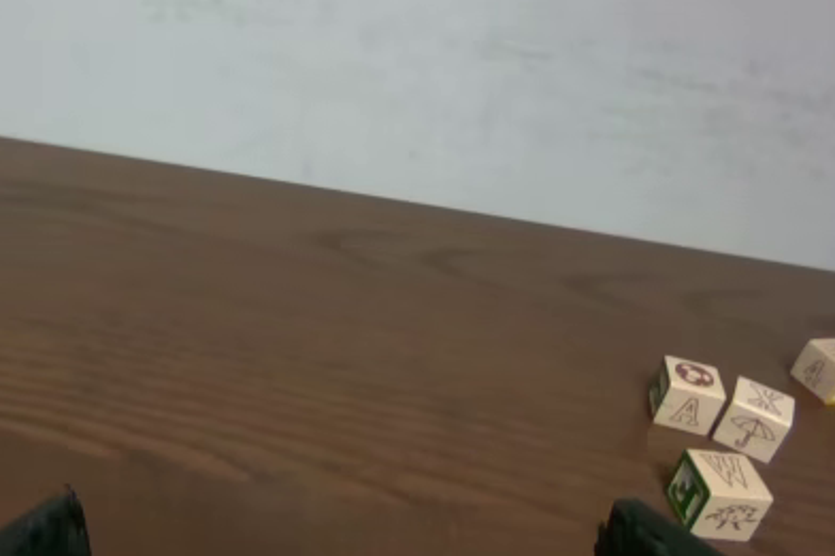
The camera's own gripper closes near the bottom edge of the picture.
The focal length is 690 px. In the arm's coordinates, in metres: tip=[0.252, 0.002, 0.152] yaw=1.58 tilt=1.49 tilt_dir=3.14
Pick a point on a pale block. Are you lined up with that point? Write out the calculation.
Pale block: pixel (759, 414)
Going straight down, the gripper lands: below the picture
Error right in the picture ~ 0.243 m
Error up in the picture ~ 0.217 m
Picture right, in the arm's axes = (cos(yaw), sin(yaw)) = (cos(1.58), sin(1.58)) = (-0.009, 1.000)
Picture up, in the arm's axes = (-sin(yaw), cos(yaw)) = (-1.000, -0.009)
Move = error right * picture right + error up * picture up = 0.243 * (-0.009, 1.000) + 0.217 * (-1.000, -0.009) = (-0.219, 0.241) m
New position = tip + move = (0.252, 0.002) + (-0.219, 0.241) = (0.033, 0.243) m
Distance to move = sqrt((-0.219)**2 + 0.241**2) = 0.326 m
Lined up (within 0.02 m)? 0.326 >= 0.02, so no
